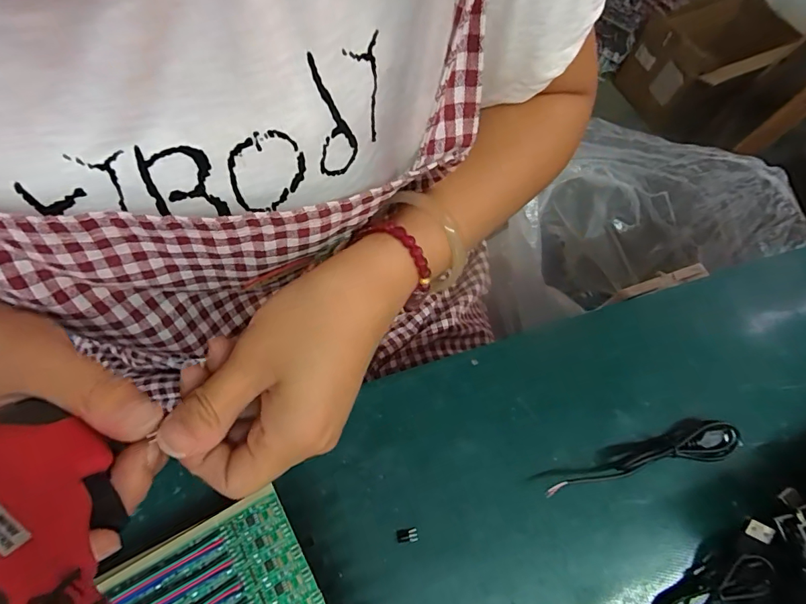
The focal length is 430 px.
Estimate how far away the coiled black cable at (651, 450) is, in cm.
27.3
